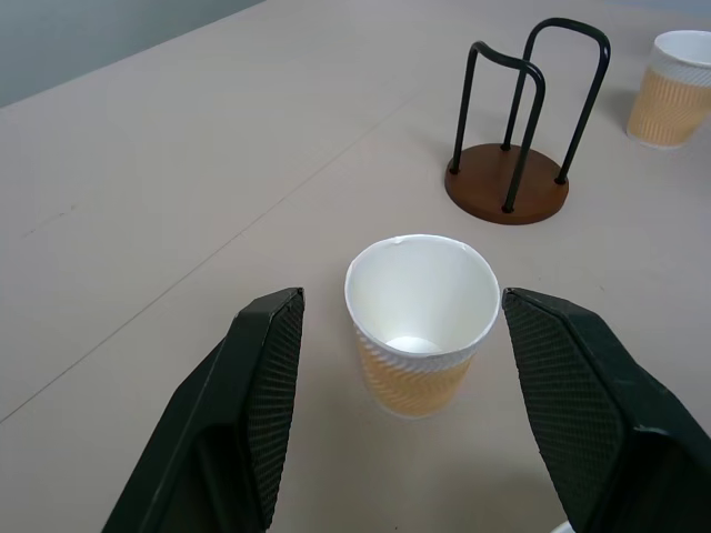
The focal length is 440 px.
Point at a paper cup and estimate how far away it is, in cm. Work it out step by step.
Location: (423, 297)
Edges: (407, 235), (448, 400)
Span in pixels = √((448 - 407)² + (400 - 235)²) = 170 px
Actual span ≈ 8.7 cm
Depth = focal length × actual span / span in pixels = 440 × 8.7 / 170 = 22.5 cm
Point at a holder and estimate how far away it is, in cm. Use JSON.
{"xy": [492, 178], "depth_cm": 35.4}
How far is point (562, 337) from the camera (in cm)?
7.5
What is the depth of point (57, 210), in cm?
36.2
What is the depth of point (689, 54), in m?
0.378
